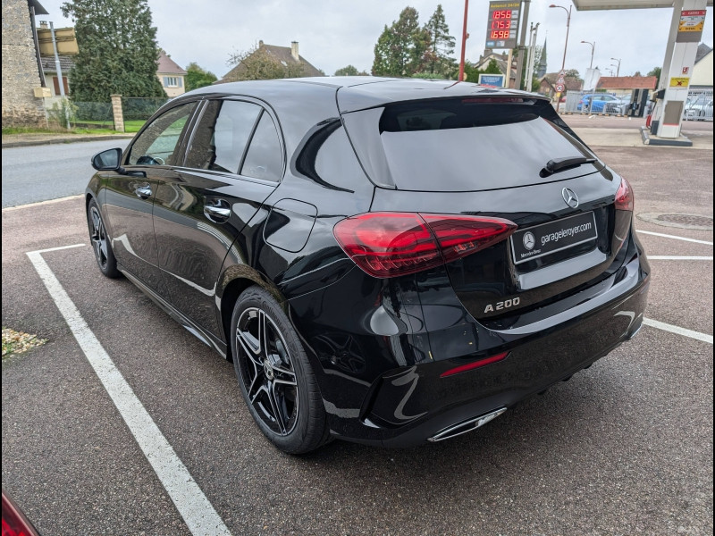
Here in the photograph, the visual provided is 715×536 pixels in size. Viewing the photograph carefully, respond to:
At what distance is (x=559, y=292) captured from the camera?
225 centimetres

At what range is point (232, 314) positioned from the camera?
109 inches

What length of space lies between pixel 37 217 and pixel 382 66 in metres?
78.0

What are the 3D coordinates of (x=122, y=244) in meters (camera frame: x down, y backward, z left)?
(-0.19, -4.24, 1.85)

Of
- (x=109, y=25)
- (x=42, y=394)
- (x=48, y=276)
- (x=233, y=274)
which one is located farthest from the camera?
(x=109, y=25)

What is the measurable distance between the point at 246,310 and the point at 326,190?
76 cm

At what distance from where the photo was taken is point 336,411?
7.05 feet

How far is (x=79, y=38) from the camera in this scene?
46625 millimetres

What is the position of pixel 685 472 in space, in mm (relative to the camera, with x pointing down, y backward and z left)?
(912, -2400, -1463)

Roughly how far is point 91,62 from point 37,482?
166 feet

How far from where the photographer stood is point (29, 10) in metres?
29.9

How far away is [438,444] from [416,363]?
37.6 inches

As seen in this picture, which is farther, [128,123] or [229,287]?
[128,123]

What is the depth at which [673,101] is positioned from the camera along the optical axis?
1923 cm

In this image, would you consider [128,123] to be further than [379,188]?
Yes

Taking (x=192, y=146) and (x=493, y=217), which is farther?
(x=192, y=146)

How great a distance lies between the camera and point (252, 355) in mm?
2666

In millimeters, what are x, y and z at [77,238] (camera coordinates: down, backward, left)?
(-355, -6562, 3420)

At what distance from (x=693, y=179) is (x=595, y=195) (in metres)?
10.6

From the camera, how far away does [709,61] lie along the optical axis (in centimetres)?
6406

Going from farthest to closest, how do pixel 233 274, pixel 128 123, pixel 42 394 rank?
1. pixel 128 123
2. pixel 42 394
3. pixel 233 274

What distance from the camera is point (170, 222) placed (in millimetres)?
3248

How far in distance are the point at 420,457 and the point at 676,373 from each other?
1.77 m
